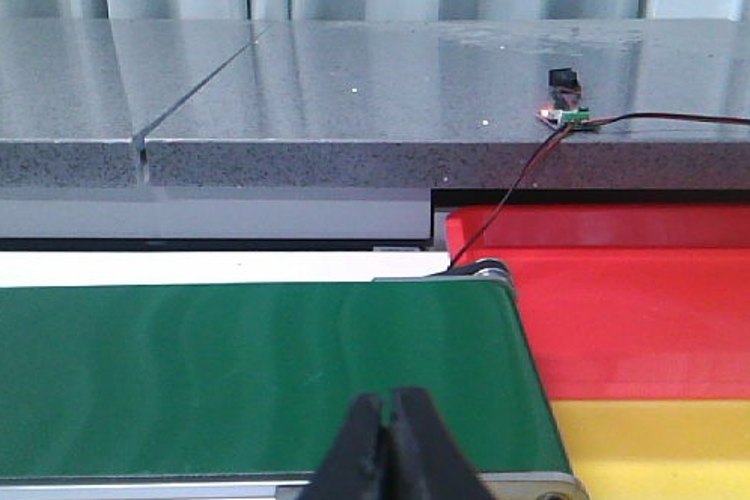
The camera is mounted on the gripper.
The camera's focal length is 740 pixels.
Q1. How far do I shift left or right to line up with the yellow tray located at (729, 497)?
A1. Right by 6.1 inches.

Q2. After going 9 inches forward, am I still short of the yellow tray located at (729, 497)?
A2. No.

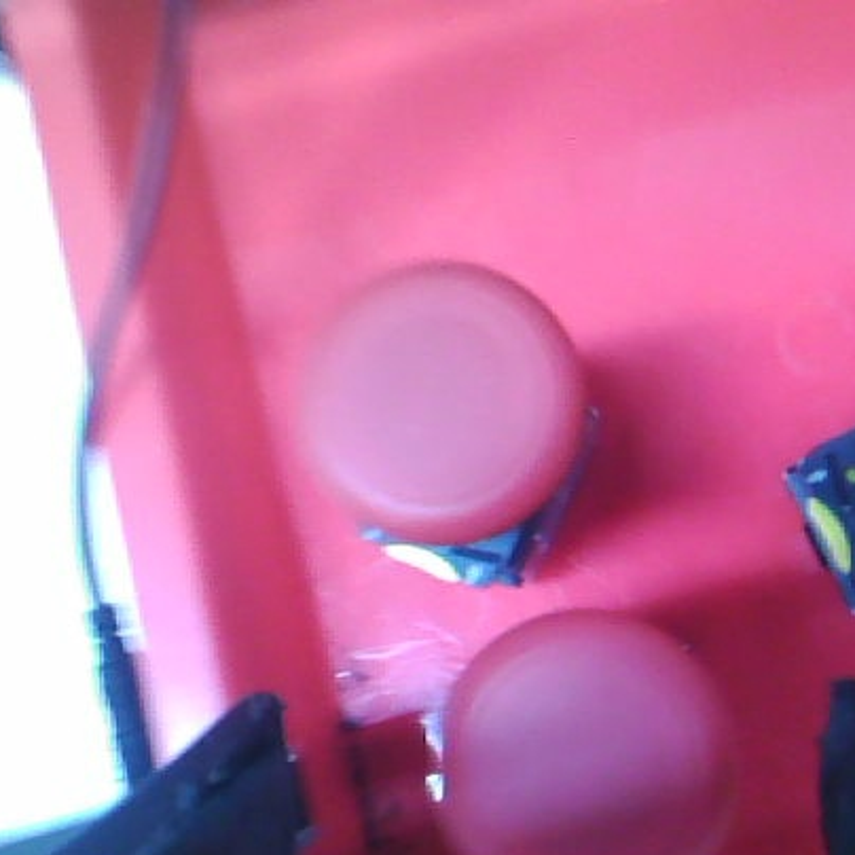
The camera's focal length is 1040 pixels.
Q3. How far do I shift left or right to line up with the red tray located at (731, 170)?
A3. Right by 1.3 inches.

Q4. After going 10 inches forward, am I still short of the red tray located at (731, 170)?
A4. No.

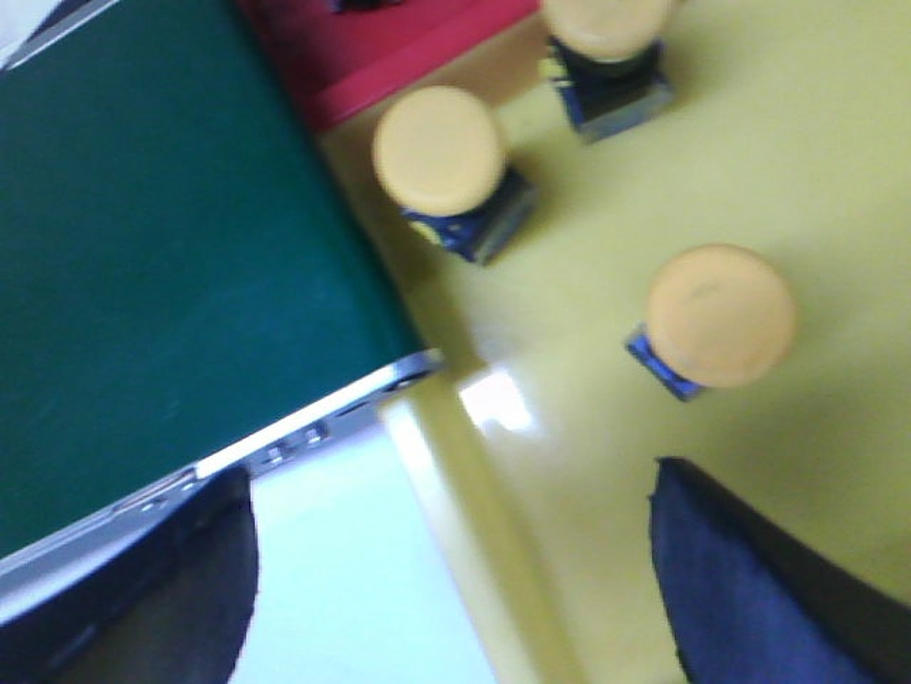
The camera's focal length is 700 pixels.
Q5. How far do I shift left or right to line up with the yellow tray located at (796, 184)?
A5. Right by 4.8 inches.

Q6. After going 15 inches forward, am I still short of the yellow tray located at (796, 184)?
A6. No.

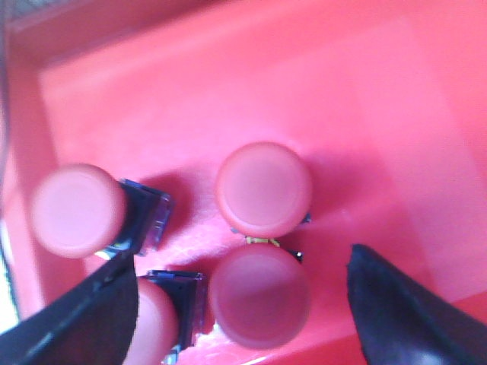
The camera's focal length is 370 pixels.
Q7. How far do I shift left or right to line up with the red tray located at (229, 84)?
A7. Left by 0.4 inches.

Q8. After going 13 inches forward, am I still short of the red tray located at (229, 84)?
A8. No.

